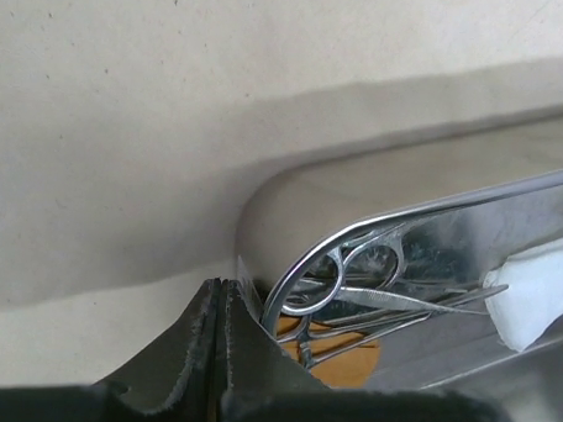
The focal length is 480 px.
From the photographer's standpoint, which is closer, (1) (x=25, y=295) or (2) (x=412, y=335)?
(1) (x=25, y=295)

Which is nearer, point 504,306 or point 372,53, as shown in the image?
point 372,53

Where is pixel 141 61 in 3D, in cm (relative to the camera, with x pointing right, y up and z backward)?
(-3.5, 3.7, -11.7)

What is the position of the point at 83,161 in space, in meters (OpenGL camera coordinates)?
(-0.052, 0.013, -0.124)

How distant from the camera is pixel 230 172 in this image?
143 mm

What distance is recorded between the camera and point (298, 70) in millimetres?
135

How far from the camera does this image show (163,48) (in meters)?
0.118

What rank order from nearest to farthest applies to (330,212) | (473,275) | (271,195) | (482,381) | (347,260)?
(330,212) < (271,195) < (347,260) < (473,275) < (482,381)

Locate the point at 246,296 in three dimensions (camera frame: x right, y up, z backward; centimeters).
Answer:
(-1.0, -2.5, -14.1)

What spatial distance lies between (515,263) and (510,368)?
7.4cm

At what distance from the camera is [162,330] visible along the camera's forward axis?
16.3 cm

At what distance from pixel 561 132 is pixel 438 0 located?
6.3cm

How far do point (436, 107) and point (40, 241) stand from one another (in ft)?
0.424

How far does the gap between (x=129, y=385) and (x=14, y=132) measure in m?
0.075

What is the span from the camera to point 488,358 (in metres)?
0.254

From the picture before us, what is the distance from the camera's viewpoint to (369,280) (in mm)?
190

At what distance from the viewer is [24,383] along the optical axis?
0.499 ft

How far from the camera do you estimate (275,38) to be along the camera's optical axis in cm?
12.8

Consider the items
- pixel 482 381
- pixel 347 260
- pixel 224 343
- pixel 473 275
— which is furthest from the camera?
pixel 482 381

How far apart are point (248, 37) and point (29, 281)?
0.305 feet

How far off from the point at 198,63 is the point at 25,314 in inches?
3.56

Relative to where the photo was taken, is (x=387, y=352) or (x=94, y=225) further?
(x=387, y=352)

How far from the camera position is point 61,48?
0.356 feet
